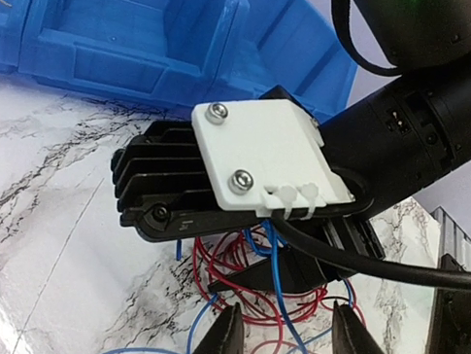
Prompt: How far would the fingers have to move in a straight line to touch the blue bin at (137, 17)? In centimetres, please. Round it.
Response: I'd put it at 39 centimetres.

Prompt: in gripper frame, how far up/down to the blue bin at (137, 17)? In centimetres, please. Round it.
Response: Shift 9 centimetres up.

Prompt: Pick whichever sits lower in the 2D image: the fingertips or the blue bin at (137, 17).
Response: The fingertips are lower in the 2D image.

